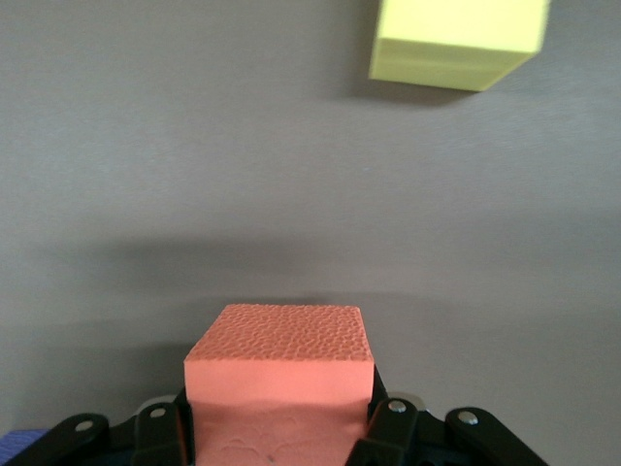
Please tell me the depth of the spot at (18,254) as seen from the camera. Tell me briefly. -> It's about 23.5 centimetres away.
How far is the orange block located at (279,374) from me, looking through this camera? Tell me briefly. -> Depth: 10.9 centimetres.
How far do you reckon the orange block located at (279,374) is from the spot at (303,56)? Tell me briefly. -> About 17.1 centimetres apart.
